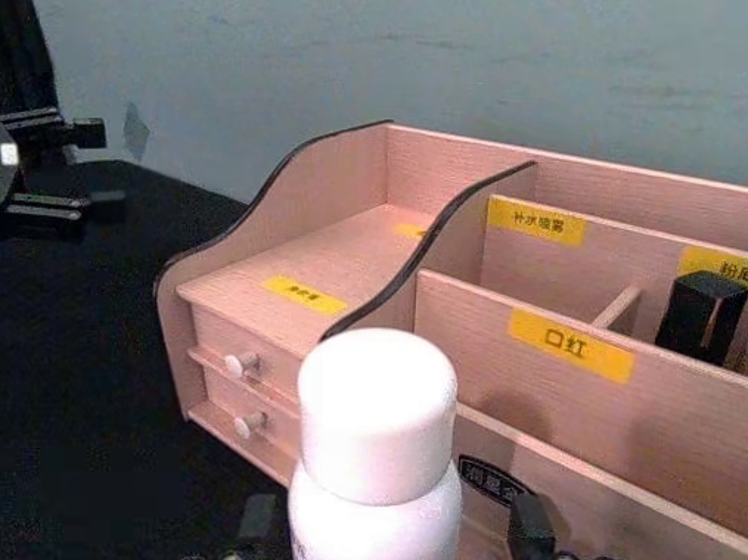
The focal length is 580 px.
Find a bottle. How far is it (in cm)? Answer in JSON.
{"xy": [375, 492], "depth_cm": 12.5}
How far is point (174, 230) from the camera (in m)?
0.589
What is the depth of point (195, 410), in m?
0.332
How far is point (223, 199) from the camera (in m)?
0.674
